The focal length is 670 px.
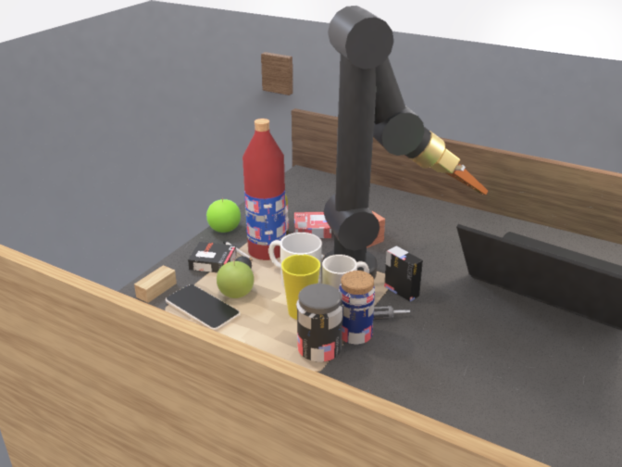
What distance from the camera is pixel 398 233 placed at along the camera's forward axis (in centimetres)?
160.2

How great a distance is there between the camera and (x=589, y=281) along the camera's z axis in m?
1.197

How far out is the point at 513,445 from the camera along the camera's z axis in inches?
41.30

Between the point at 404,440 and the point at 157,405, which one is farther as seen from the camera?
the point at 157,405

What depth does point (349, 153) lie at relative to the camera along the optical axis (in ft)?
4.172

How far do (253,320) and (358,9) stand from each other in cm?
61.0

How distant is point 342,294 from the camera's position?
1201mm

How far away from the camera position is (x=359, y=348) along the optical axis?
4.078 feet

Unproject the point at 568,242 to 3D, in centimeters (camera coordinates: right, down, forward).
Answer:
(59.4, 2.0, 156.5)

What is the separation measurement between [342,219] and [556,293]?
435mm

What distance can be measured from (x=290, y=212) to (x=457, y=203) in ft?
1.406

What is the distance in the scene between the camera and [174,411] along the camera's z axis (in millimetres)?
885

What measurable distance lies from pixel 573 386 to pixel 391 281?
0.398 meters

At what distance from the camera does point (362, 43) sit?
114.9cm

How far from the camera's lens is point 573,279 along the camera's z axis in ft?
4.005

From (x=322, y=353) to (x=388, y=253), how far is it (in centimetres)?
27.8

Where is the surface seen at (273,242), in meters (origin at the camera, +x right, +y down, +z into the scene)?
(-0.079, 0.019, 1.409)

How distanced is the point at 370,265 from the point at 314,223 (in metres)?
0.225

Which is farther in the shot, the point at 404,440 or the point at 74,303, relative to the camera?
the point at 74,303

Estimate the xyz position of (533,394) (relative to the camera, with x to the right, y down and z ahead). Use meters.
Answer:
(0.376, 0.271, 1.144)
